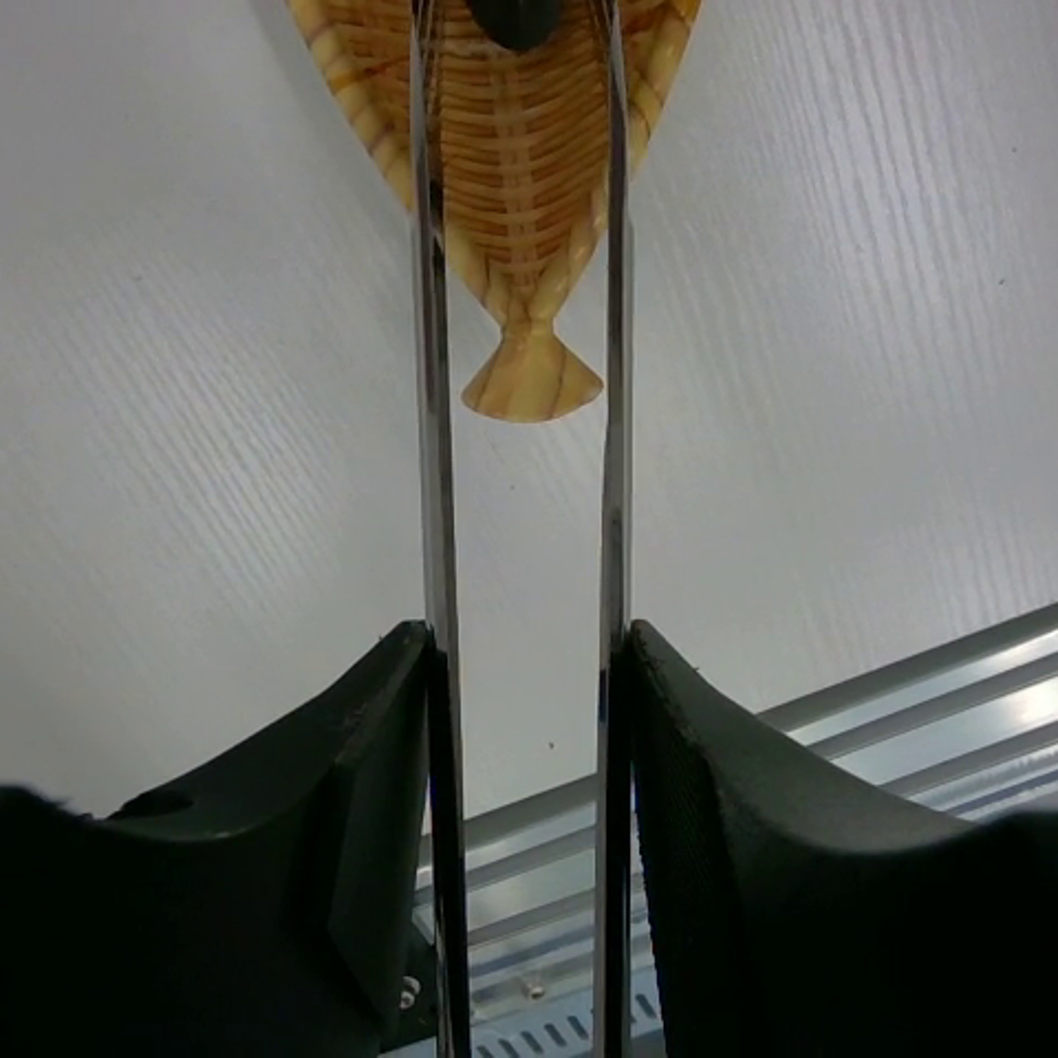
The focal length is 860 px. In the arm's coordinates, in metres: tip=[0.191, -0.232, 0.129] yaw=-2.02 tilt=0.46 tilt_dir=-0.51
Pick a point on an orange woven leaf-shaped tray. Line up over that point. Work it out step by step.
Orange woven leaf-shaped tray: pixel (523, 131)
Spot straight below the gripper: (515, 439)
Gap right in the picture ≈ 0.002 m
Gap up in the picture ≈ 0.083 m
Picture right, in the arm's axes = (cos(yaw), sin(yaw)) = (cos(-2.02), sin(-2.02)) = (-0.434, -0.901)
Picture up, in the arm's axes = (-sin(yaw), cos(yaw)) = (0.901, -0.434)
Move = gap right × picture right + gap up × picture up = 0.002 × (-0.434, -0.901) + 0.083 × (0.901, -0.434) = (0.074, -0.038) m
Target = tip + move = (0.191, -0.232) + (0.074, -0.038) = (0.265, -0.270) m
Length of the move = √(0.074² + (-0.038)²) = 0.083 m
Lined up already (within 0.02 m)? 0.083 ≥ 0.02, so no
